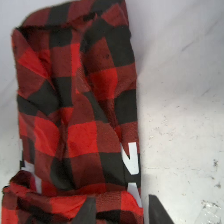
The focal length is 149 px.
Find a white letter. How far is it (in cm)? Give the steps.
Location: (130, 161)
Opposite edges: (128, 144), (131, 174)
Size in pixels = √((131 − 128)² + (174 − 144)²) = 30 px
Actual size ≈ 3.5 cm
Depth = focal length × actual size ÷ size in pixels = 149 × 3.5 ÷ 30 = 17.4 cm
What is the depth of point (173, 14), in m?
0.176
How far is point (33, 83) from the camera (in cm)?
19.4
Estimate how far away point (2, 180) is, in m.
0.272
